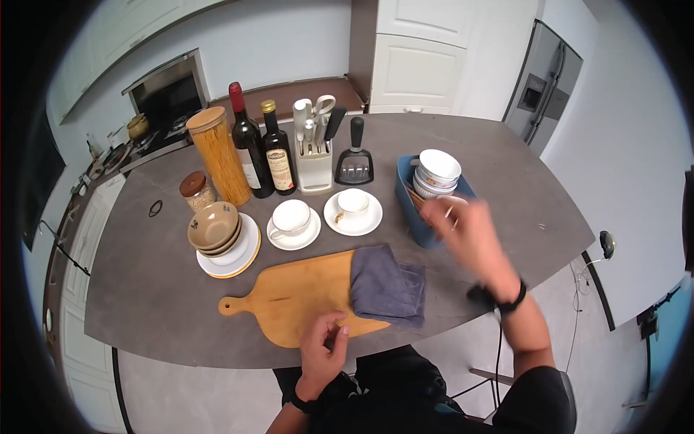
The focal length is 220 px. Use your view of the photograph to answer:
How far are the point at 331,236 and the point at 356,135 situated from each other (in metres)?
0.255

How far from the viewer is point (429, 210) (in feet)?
1.021

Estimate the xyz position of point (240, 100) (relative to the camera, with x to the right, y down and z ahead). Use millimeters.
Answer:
(-263, -259, 382)

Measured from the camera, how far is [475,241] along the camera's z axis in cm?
26.8

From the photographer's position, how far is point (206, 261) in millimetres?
439

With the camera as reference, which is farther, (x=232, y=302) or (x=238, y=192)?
(x=238, y=192)

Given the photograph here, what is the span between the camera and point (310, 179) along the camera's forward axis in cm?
57.4

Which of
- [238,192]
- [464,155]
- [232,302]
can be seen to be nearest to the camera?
[232,302]

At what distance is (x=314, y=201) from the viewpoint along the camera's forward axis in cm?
57.6

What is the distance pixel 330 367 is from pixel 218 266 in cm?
34.3

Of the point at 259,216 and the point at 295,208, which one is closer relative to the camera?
the point at 295,208

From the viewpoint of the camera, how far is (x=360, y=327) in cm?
39.2

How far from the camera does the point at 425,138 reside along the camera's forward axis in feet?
2.756

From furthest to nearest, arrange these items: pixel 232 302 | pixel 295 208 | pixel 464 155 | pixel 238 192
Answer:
1. pixel 464 155
2. pixel 238 192
3. pixel 295 208
4. pixel 232 302

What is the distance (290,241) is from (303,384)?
0.312 metres

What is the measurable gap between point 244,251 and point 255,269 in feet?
0.170

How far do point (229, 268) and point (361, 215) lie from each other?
34.0 centimetres

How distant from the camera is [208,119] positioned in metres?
0.368

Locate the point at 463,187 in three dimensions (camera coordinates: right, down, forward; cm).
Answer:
(26.6, -8.6, 53.9)

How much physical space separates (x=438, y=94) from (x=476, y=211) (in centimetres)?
135.2

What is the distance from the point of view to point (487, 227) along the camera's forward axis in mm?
270

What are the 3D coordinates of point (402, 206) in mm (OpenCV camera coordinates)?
(110, -38, 591)
